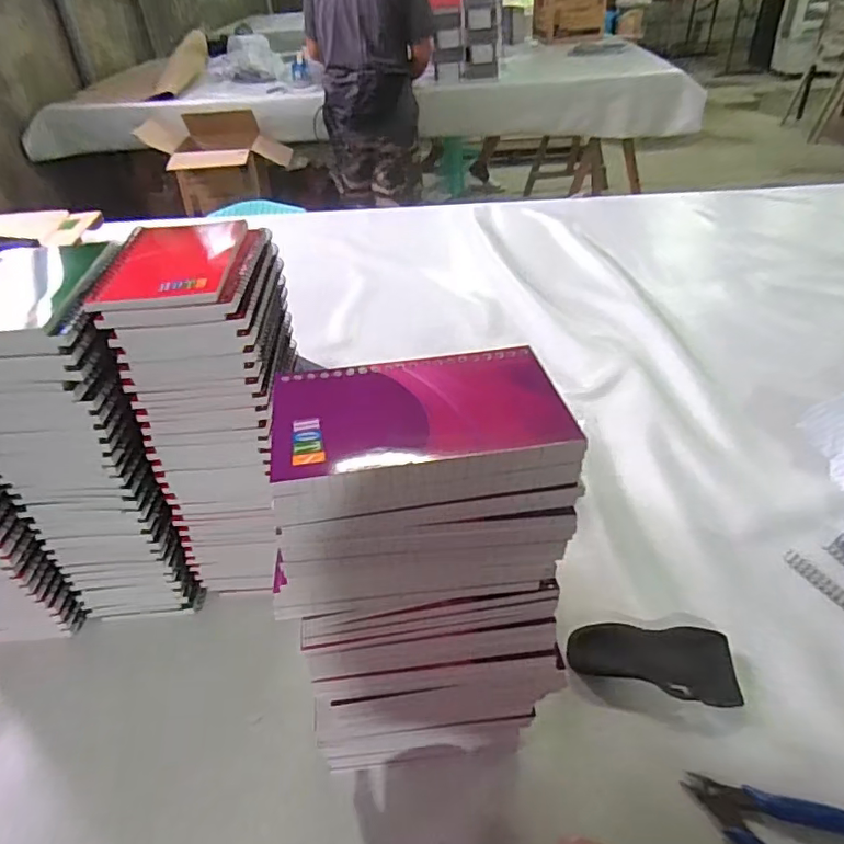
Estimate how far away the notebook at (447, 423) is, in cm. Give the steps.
Opposite edges: (271, 431), (565, 403)
Actual size ≈ 13.5 cm
Size in pixels = √((565 - 271)² + (431 - 403)²) = 295 px
Focal length ≈ 610 px
Distance = focal length · actual size / size in pixels = 610 · 13.5 / 295 = 27.9 cm
